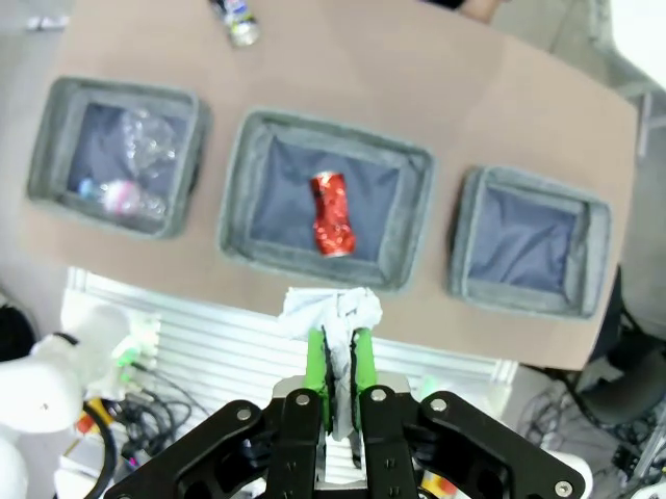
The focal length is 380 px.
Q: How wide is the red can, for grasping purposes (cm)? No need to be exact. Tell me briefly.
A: I'd say 5 cm.
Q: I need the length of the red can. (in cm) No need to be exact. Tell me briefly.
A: I'd guess 12 cm.
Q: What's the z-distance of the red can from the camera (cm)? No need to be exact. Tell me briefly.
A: The depth is 55 cm.
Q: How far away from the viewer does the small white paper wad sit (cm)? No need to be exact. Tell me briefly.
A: 15 cm or so.
